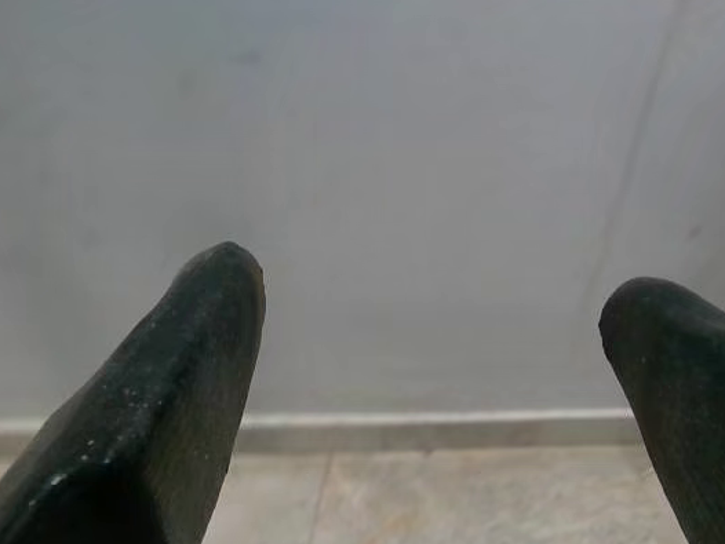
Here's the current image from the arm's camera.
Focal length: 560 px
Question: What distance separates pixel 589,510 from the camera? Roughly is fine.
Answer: 36 inches.

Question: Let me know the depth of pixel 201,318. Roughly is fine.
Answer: 3 inches.

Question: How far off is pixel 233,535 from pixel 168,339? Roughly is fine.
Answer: 37 inches.

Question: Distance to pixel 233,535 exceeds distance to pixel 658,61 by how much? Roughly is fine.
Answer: 10 inches.

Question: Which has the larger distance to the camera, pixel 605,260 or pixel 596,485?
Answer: Pixel 596,485.

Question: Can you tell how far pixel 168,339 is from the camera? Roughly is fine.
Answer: 3 inches.

